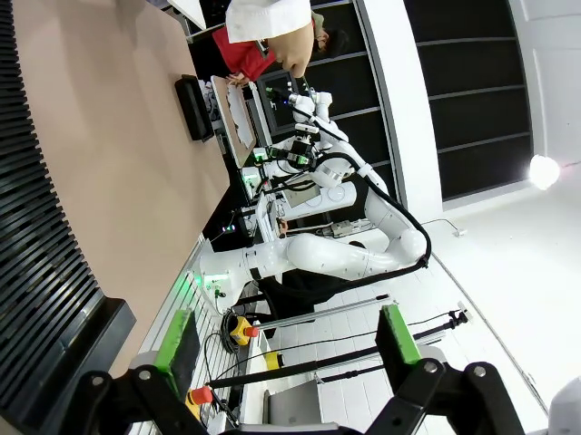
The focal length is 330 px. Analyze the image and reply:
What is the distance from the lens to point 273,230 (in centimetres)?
252.5

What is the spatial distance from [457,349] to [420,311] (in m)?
0.758

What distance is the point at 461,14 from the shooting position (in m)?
3.928

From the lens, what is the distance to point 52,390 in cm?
18.2

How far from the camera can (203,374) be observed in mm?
828

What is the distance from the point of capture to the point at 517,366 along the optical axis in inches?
83.10

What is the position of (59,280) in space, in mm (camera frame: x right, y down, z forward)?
(-209, 53, 244)

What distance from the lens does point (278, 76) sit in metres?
4.520

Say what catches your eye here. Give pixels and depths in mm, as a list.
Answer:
- long black slotted rack (36, 227): 230 mm
- black rectangular tray (192, 108): 777 mm

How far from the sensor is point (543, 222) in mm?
3854

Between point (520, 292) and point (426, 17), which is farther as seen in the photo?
point (426, 17)

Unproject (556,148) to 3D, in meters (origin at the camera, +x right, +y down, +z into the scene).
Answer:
(4.482, -1.250, 4.129)

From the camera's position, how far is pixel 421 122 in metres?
4.605

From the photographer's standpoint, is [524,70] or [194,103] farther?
[524,70]

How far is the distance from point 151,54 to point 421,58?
189.20 inches

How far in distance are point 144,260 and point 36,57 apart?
0.321 metres

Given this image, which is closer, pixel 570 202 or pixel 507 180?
pixel 570 202

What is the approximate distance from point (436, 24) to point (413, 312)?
416.1cm
